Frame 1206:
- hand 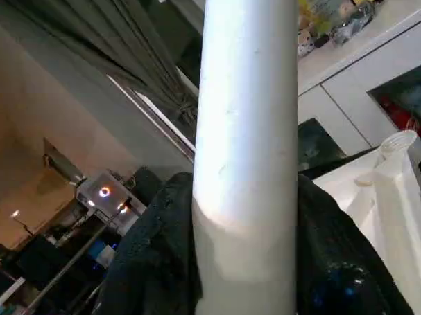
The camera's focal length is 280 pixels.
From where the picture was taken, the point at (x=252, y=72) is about 87 millimeters away.
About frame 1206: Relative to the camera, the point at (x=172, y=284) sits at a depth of 66 millimeters.
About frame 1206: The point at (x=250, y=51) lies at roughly 88 millimeters from the camera.
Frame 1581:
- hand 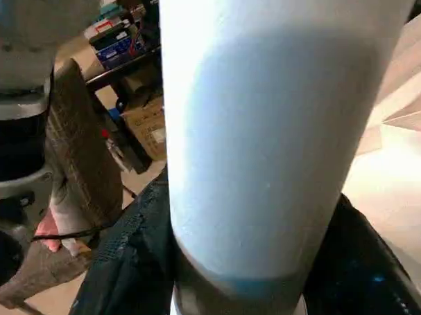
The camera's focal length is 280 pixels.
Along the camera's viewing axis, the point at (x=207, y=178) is 61 millimeters out.
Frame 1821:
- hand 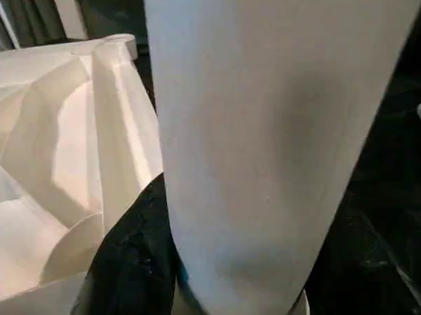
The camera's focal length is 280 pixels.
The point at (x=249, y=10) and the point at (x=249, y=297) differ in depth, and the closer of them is the point at (x=249, y=10).
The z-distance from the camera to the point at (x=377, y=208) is 225 millimeters.
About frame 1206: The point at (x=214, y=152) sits 85 millimeters from the camera.
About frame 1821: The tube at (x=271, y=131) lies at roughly 48 millimeters from the camera.
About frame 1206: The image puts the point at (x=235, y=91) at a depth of 86 millimeters.
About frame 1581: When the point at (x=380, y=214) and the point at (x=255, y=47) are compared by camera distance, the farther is the point at (x=380, y=214).
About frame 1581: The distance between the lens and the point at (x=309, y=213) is 64 millimeters.
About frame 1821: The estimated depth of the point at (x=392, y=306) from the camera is 57 millimeters.
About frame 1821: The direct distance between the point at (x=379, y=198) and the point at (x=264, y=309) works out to 206 millimeters.
